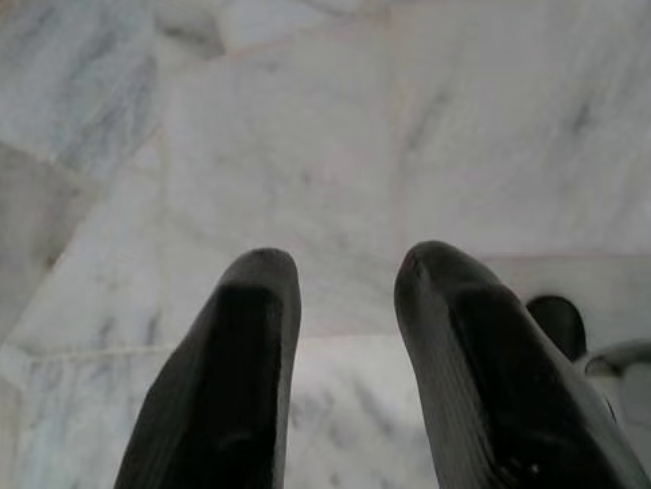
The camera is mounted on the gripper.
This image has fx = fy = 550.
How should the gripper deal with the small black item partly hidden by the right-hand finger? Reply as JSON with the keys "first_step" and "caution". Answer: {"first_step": "Move the camera to the right to see the whole item before trying to grasp it", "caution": "Avoid bumping it with the right-hand finger, and don't squeeze hard until it is clear what it is"}
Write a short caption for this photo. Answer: Two dark gripper fingers over veined stone
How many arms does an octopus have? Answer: Eight arms
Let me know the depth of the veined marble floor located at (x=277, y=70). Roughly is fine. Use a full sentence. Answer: By my estimate, the veined marble floor located at (x=277, y=70) is 72 cm from the camera.
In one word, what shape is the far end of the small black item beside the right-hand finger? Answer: Rounded
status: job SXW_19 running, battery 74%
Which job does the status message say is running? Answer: SXW_19
